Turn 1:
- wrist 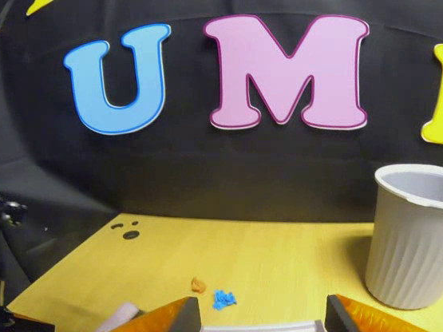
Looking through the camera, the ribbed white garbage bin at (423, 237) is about 10.1 inches away.
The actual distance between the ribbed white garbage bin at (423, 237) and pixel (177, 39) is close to 25.9 inches.
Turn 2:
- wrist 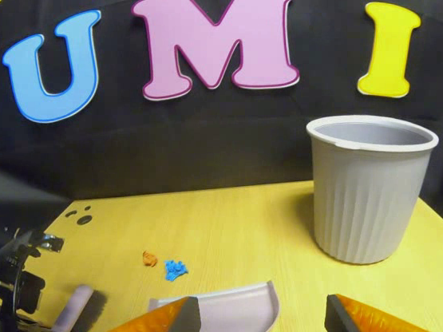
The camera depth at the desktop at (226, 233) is 20.9 inches.
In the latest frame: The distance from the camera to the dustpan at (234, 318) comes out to 12.1 inches.
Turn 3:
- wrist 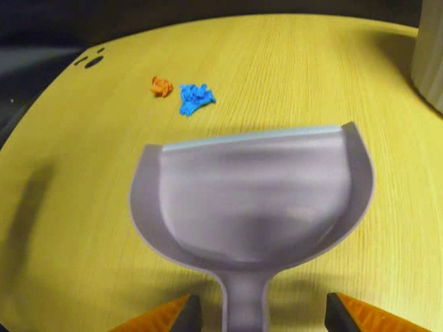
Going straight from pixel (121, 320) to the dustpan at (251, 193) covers 6.8 inches.
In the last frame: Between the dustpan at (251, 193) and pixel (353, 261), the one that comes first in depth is pixel (353, 261).
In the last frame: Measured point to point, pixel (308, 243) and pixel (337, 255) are 1.0 inches apart.
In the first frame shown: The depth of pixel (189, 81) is 22.7 inches.
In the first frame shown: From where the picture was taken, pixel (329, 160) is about 22.8 inches away.
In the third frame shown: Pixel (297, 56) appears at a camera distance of 13.0 inches.
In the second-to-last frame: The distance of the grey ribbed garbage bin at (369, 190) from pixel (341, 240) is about 4.8 inches.
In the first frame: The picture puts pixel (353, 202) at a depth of 23.9 inches.
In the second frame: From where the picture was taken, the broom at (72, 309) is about 11.2 inches away.
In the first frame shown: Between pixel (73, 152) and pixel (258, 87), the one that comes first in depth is pixel (258, 87).
